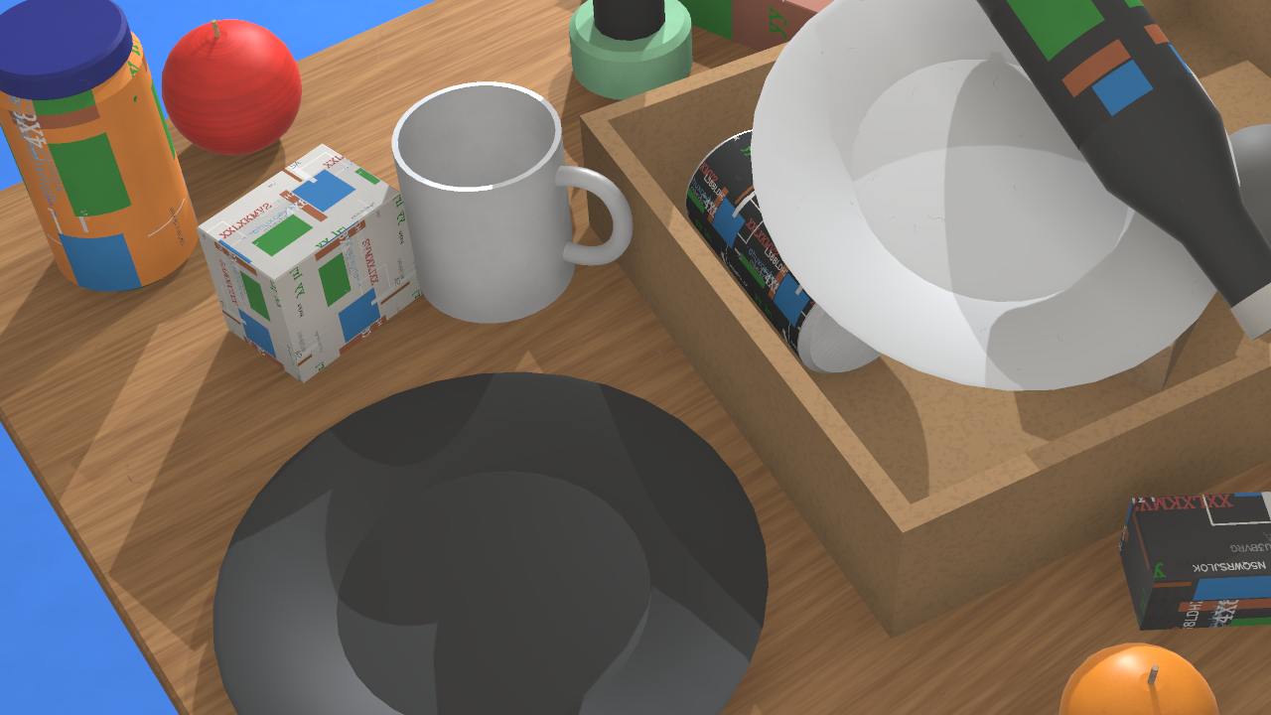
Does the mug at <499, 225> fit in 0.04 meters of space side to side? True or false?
False.
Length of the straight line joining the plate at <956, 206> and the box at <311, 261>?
Approx. 0.306 meters.
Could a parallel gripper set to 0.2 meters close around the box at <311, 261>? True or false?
True.
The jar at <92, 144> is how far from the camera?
Approx. 0.828 meters.
